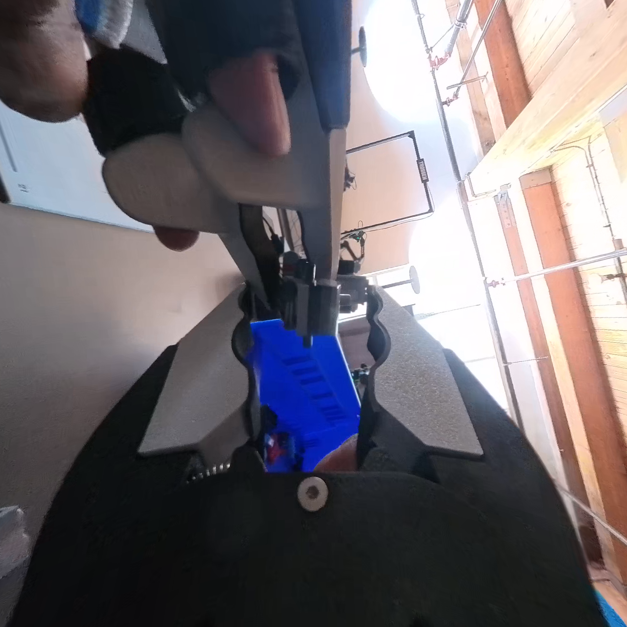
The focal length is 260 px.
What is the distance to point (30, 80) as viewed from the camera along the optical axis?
0.204 feet

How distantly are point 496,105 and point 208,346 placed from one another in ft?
14.922

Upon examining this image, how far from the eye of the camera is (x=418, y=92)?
3692mm

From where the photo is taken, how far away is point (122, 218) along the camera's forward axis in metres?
0.152

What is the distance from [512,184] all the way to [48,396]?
13.920ft

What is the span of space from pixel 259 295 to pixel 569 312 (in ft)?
13.289

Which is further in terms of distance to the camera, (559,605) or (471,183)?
(471,183)

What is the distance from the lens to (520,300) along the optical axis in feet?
11.298

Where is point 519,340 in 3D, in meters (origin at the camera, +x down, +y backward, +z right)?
(0.363, -3.504, 2.747)

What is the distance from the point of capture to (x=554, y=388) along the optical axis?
337.5cm

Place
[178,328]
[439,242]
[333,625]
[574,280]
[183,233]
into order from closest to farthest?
[333,625], [183,233], [178,328], [574,280], [439,242]

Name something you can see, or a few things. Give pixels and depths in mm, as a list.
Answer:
- model [308, 305]: 119 mm

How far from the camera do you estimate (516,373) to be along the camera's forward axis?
3554 mm

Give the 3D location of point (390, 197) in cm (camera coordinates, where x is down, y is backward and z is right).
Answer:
(-166.2, -377.7, 110.9)

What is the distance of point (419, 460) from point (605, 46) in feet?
9.468

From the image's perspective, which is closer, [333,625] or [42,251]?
[333,625]

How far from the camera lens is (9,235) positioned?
0.323ft

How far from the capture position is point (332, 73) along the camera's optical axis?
0.266 ft
